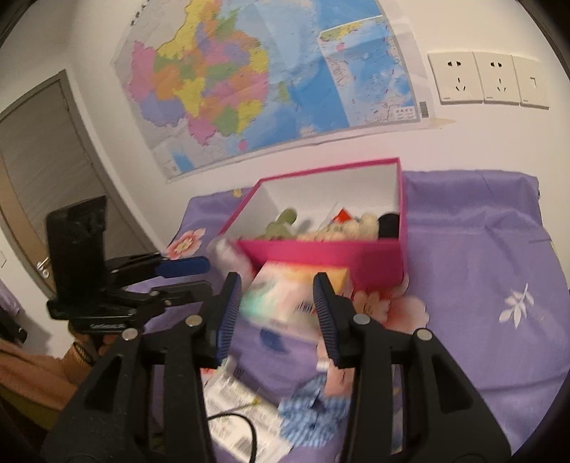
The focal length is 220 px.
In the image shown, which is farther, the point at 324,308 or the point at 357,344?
the point at 324,308

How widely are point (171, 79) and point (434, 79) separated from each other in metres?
0.637

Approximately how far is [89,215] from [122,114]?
929 millimetres

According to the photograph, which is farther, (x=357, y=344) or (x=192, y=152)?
(x=192, y=152)

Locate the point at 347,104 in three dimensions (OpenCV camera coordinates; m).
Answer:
(0.126, -0.213, 0.334)

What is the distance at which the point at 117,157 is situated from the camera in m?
1.054

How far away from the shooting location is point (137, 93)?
59.0 cm

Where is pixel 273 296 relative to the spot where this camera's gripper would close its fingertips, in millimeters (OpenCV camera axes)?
(-5, 51, 128)

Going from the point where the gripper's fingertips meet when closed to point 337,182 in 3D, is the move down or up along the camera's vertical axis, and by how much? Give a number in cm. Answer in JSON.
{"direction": "up", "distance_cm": 11.1}

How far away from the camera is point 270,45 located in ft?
1.036

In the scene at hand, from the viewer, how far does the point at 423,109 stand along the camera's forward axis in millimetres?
264

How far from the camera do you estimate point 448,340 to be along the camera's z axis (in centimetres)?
15.7

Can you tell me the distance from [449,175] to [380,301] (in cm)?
25.6

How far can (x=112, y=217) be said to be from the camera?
1.230 metres

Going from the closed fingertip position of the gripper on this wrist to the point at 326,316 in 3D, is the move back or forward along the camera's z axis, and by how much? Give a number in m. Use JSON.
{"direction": "back", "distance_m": 0.043}

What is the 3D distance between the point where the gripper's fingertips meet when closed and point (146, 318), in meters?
0.105

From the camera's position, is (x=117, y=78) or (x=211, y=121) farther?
(x=117, y=78)

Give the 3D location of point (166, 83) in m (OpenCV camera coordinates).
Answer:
(-0.332, -0.423, 0.497)

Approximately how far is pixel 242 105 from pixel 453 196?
47.4 centimetres

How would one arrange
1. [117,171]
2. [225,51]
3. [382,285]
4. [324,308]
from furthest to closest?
[117,171] → [225,51] → [382,285] → [324,308]

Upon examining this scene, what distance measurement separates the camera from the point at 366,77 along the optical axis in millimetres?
282

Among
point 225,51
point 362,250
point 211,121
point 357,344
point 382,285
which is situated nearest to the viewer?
point 357,344

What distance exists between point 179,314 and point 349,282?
317 mm

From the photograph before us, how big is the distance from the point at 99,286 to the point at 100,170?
4.968 feet

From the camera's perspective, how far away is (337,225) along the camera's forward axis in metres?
0.287

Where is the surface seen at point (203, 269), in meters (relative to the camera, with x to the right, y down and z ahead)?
(-0.076, 0.047, 0.216)

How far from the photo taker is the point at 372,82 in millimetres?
283
